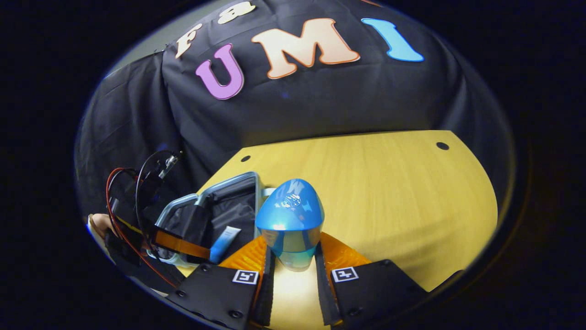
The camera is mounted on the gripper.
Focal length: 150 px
### distance camera the spot at (217, 188)
Use inches.
approximately 17.5 inches

### Is it the case that the suitcase near (235, 205) lies farther from the camera than the spot at (392, 206)? Return a boolean.
true

### Say the depth of the tube near (225, 241). Use inches.
approximately 11.8 inches

### The rounded blue cap near (290, 215) is how far from the camera in inches?
approximately 2.9 inches

